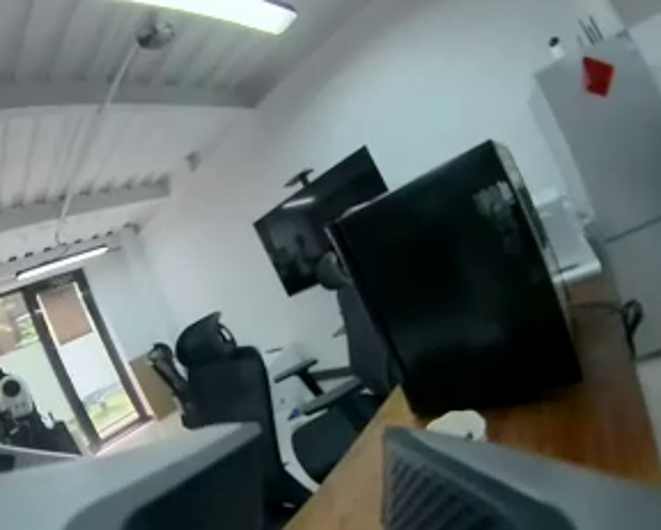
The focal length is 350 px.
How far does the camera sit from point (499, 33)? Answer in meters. 1.743 meters
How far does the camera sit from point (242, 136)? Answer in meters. 3.139 meters
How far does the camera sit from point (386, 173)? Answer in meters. 2.417 meters
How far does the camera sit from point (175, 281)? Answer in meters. 4.408 meters
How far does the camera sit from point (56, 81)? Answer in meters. 1.658 meters
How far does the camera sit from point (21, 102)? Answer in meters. 1.469 meters
